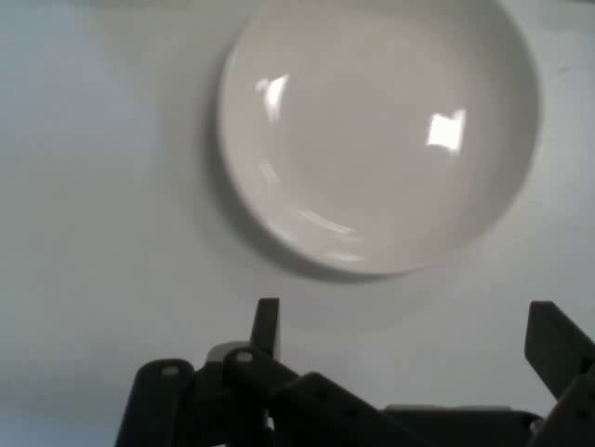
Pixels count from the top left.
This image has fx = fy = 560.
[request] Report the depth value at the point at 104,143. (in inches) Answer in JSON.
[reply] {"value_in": 12.7}
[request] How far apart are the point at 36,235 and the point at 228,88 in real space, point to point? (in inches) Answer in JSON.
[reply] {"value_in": 5.3}
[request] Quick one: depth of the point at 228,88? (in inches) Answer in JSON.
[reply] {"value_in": 12.0}
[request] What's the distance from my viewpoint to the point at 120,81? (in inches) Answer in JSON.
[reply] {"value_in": 12.9}
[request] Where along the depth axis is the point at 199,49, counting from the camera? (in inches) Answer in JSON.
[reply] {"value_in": 13.0}
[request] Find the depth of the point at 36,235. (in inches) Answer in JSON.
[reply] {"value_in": 12.5}
